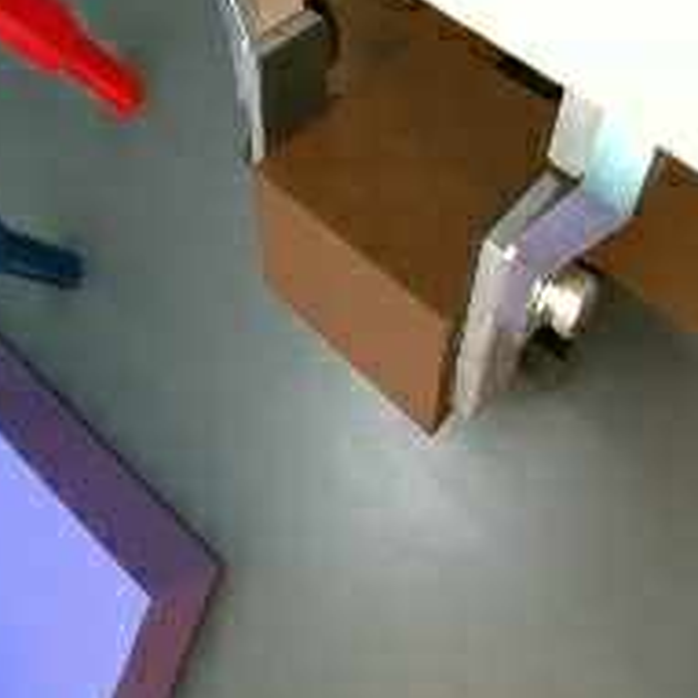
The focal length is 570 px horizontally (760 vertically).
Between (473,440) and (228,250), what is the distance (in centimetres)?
12.5

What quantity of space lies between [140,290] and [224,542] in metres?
0.10

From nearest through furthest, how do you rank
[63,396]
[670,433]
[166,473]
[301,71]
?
[301,71] → [670,433] → [166,473] → [63,396]

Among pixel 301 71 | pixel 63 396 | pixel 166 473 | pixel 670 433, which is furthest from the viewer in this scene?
pixel 63 396

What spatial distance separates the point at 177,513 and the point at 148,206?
0.362 feet

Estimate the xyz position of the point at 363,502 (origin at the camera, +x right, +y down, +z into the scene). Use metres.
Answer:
(0.006, 0.047, 0.233)

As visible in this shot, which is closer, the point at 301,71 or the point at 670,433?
the point at 301,71

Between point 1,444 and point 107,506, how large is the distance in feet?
0.15

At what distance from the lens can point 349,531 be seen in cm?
23.4

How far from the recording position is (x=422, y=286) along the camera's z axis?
0.14 metres

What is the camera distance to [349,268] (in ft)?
0.48

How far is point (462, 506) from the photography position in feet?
0.73

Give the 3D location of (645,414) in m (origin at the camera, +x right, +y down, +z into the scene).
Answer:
(0.106, 0.018, 0.204)

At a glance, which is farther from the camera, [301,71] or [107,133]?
[107,133]

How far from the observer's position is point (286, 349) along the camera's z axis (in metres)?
0.25

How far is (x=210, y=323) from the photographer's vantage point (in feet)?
0.85

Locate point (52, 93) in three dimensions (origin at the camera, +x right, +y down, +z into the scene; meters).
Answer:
(-0.153, -0.099, 0.298)

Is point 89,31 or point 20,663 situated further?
point 89,31

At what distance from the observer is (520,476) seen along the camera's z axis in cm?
21.5

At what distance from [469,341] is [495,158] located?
55 mm

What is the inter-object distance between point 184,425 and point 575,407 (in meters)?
0.17

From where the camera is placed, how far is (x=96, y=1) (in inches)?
11.49

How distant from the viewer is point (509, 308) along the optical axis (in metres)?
0.12
